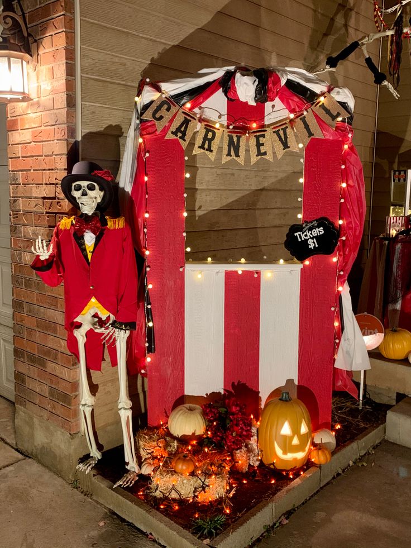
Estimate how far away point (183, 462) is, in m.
2.908
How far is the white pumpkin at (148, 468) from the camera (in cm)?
314.1
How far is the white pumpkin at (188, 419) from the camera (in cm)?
320.7
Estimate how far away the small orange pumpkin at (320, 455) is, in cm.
326.6
